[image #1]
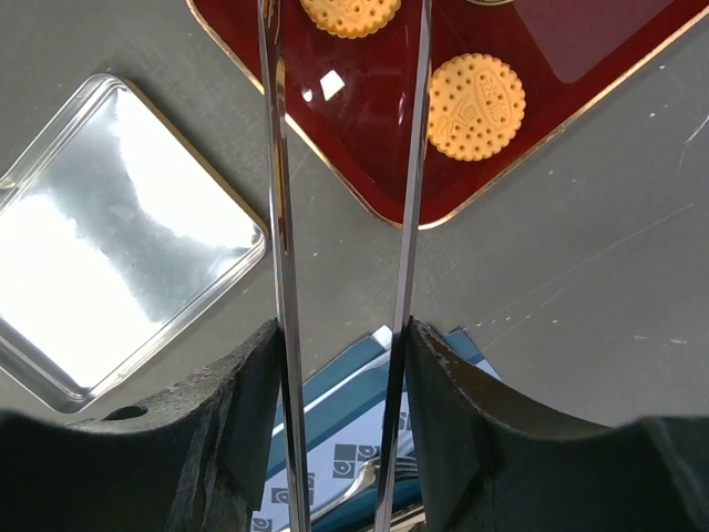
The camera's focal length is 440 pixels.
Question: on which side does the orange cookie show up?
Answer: right

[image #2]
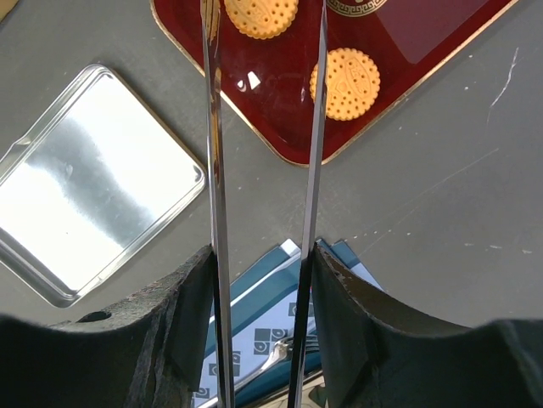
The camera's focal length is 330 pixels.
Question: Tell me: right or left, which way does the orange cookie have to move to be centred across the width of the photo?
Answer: left

